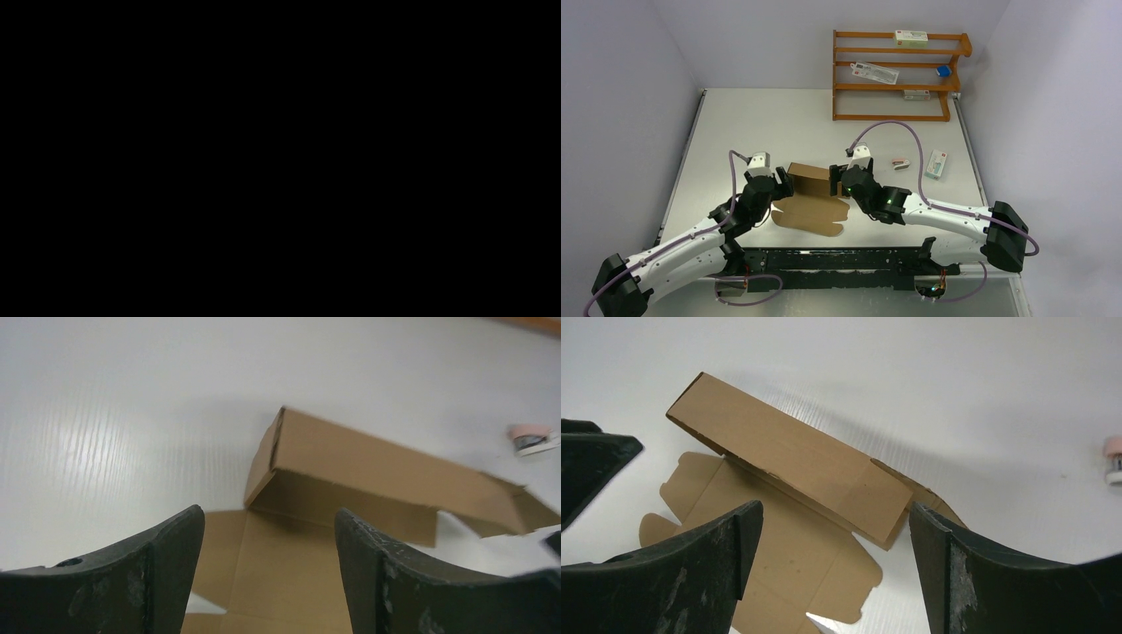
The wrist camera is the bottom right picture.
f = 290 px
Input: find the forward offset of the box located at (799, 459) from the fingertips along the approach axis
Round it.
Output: 0.06 m.
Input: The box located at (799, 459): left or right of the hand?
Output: Left.
